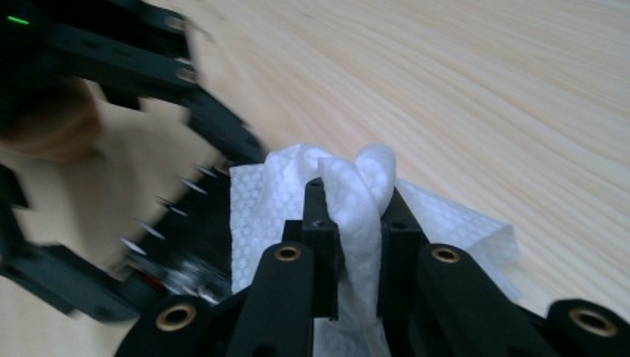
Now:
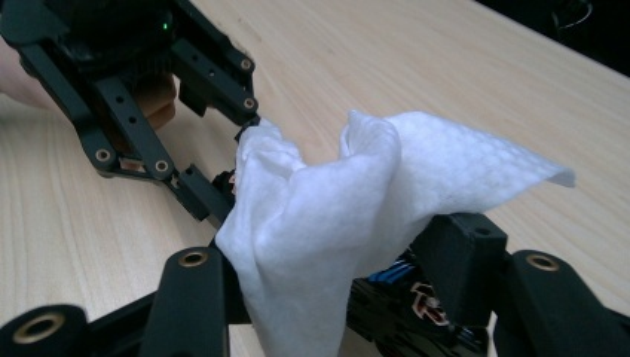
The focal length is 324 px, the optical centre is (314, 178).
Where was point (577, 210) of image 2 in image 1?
out of view
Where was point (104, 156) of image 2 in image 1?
moved
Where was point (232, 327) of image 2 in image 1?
out of view
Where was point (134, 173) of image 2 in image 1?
moved
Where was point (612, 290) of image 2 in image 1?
out of view
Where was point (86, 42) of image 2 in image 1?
out of view
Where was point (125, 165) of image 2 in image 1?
moved
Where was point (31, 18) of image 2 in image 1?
out of view
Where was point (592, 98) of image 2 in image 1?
out of view
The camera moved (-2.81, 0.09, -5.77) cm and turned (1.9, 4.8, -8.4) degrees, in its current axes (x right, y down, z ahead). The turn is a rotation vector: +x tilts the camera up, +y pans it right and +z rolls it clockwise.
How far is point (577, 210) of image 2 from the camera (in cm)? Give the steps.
In image 1: out of view, so can't triangulate
Estimated depth ≈ 22.8 cm
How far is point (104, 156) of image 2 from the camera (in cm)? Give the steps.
In image 1: it moved, so can't triangulate
Estimated depth ≈ 13.7 cm
